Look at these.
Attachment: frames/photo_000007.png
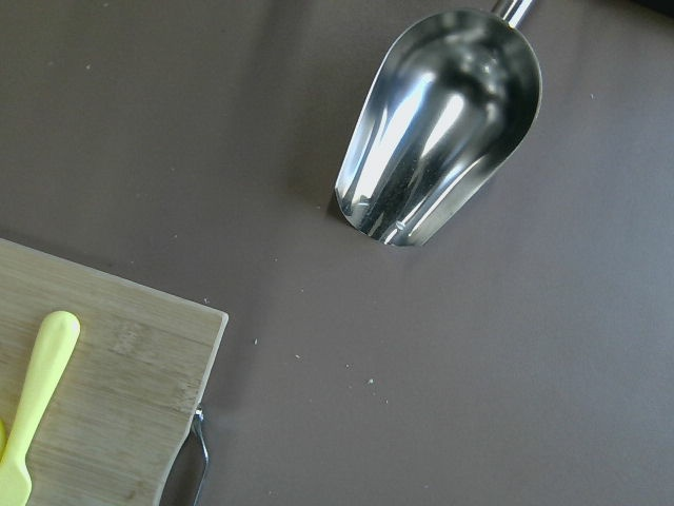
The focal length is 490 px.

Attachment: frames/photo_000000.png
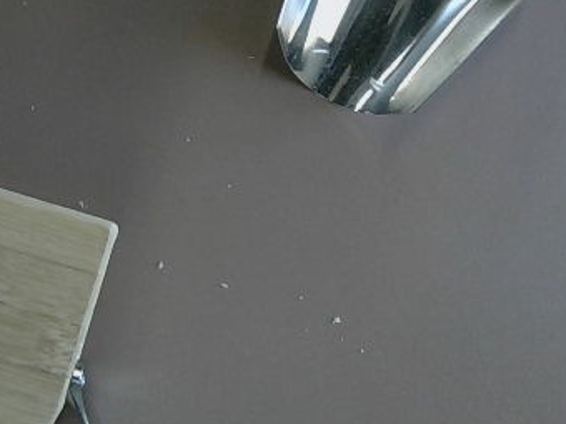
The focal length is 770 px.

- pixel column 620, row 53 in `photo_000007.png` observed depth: 34 cm
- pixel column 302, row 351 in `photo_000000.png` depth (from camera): 35 cm
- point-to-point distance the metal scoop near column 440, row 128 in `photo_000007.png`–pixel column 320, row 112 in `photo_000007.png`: 8 cm
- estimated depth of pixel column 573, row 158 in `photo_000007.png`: 33 cm
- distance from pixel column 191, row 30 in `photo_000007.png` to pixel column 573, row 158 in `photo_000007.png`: 27 cm
